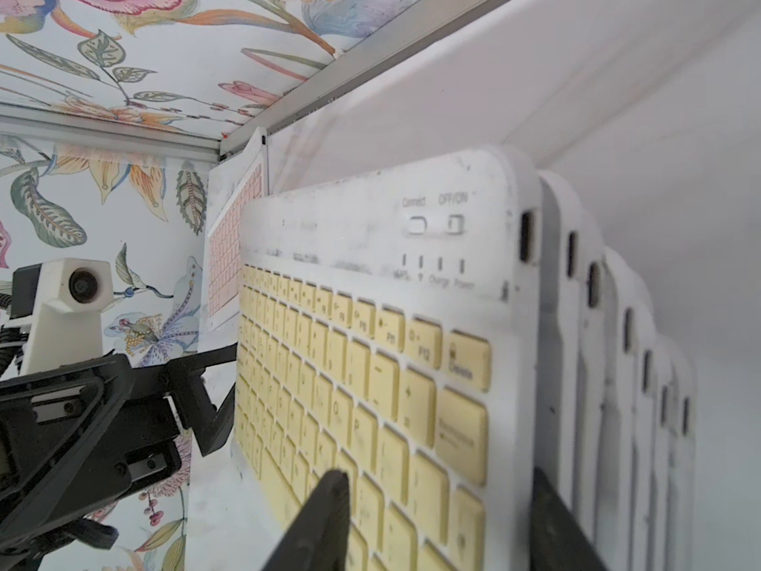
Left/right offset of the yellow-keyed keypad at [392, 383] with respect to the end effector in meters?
left: 0.010
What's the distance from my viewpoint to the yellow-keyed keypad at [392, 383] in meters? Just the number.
0.115
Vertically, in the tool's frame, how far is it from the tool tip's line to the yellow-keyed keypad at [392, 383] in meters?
up: 0.007
